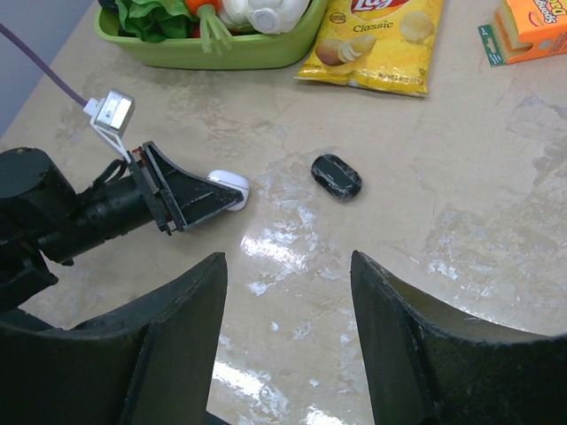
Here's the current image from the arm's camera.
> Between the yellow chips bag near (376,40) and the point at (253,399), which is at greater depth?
The yellow chips bag near (376,40)
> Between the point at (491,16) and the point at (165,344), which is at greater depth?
The point at (491,16)
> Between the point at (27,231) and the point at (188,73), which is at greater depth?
The point at (188,73)
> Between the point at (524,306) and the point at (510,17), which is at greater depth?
The point at (510,17)
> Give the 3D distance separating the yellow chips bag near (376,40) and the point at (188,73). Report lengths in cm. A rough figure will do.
About 29cm
